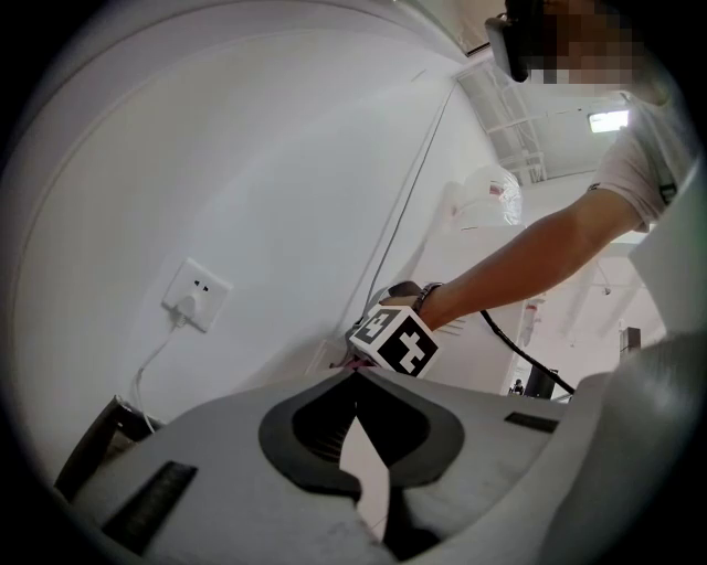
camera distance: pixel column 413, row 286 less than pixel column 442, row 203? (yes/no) yes
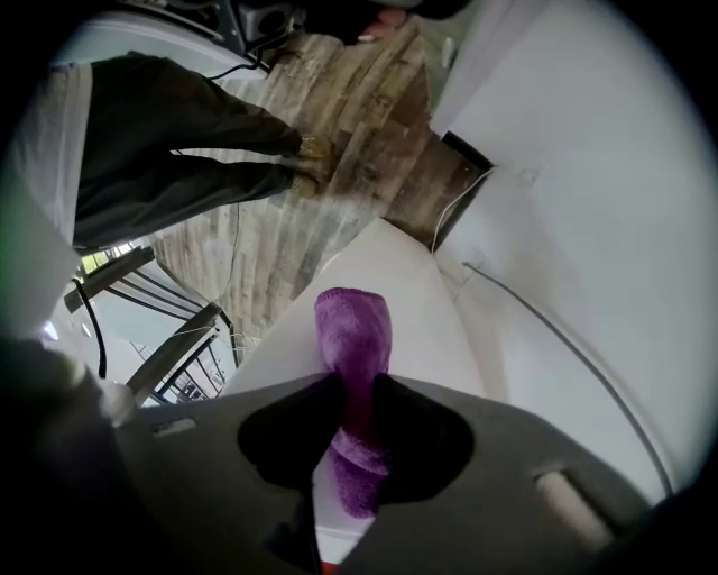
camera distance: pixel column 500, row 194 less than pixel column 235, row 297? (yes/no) yes
